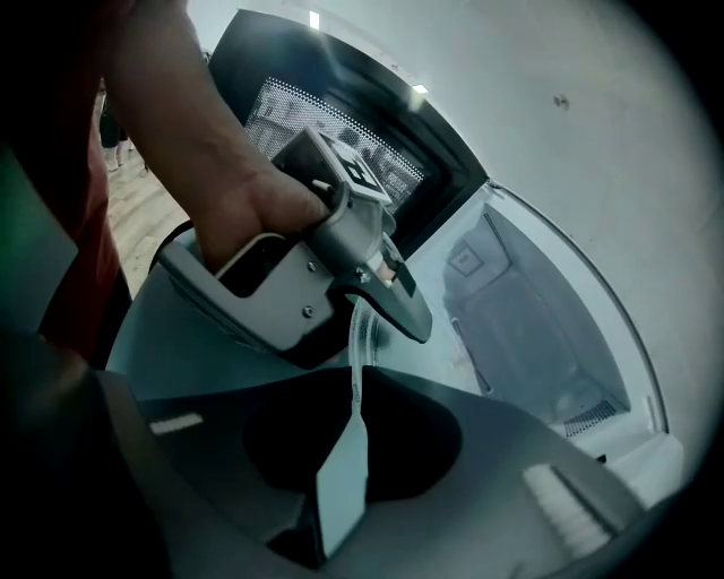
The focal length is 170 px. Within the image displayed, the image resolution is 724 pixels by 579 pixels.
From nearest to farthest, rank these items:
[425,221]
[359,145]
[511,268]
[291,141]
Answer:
[291,141], [359,145], [425,221], [511,268]

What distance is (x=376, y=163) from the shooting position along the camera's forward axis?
0.17 meters

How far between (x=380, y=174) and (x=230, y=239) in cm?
17.5

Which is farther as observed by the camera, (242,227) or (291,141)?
(291,141)

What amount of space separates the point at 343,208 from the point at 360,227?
0.051ft

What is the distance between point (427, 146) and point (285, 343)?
8.85 inches

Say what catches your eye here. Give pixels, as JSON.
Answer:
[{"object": "clear glass turntable plate", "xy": [355, 338]}]

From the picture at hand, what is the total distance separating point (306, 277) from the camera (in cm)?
9.5

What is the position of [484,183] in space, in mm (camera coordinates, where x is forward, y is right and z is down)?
(172, 164, -130)

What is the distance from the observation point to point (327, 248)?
0.10 meters

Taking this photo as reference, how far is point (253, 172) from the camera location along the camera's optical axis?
7.9cm

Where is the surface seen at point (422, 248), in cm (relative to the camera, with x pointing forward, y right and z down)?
(24.1, 9.6, -5.4)

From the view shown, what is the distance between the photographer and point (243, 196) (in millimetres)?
80

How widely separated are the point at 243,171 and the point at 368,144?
0.14m

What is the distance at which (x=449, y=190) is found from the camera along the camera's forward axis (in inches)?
7.18

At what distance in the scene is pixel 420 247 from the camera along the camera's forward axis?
0.24 meters

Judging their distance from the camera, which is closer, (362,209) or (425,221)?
(362,209)

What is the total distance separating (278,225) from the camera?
0.300ft
